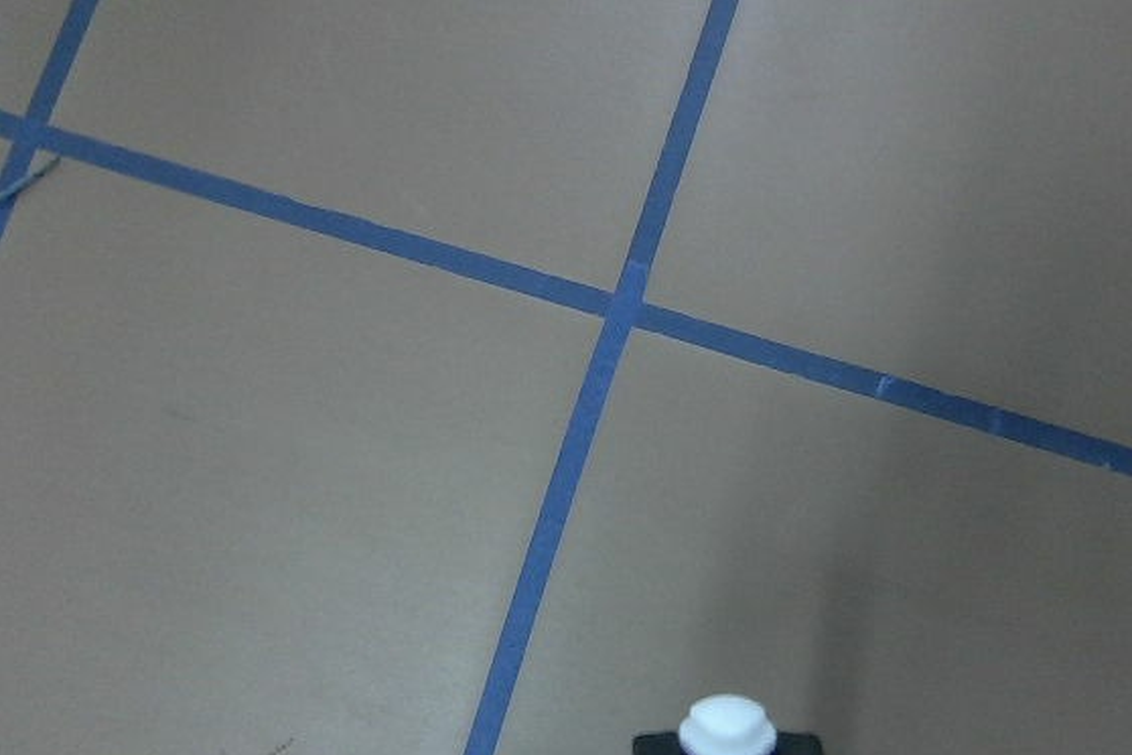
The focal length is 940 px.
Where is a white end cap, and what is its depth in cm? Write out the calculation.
Location: (725, 735)
Endpoints: (678, 731), (775, 731)
Apparent size = 775 - 678 = 97 px
Physical size ≈ 1.5 cm
Depth = focal length × physical size / apparent size = 940 × 1.5 / 97 = 14.5 cm
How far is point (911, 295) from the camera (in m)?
0.348
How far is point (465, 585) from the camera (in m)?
0.339
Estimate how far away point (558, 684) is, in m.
0.335
